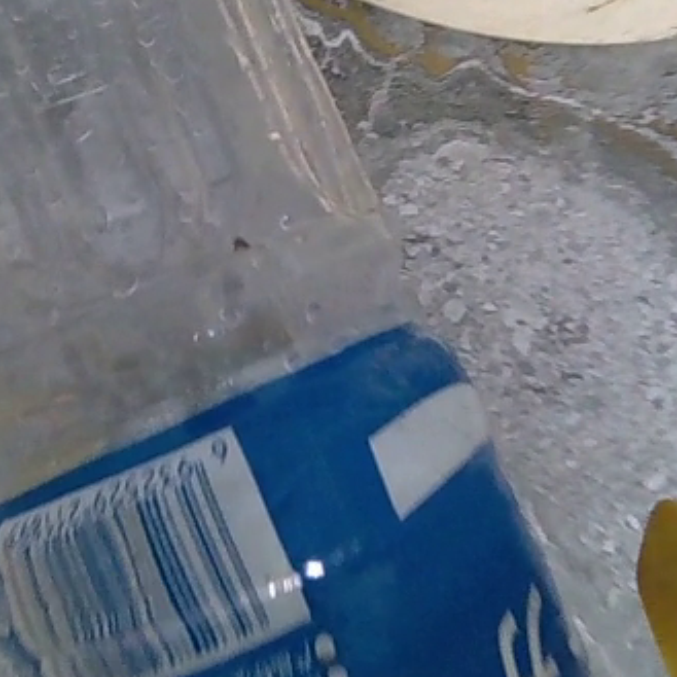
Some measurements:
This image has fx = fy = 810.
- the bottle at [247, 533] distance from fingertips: 2.5 cm.
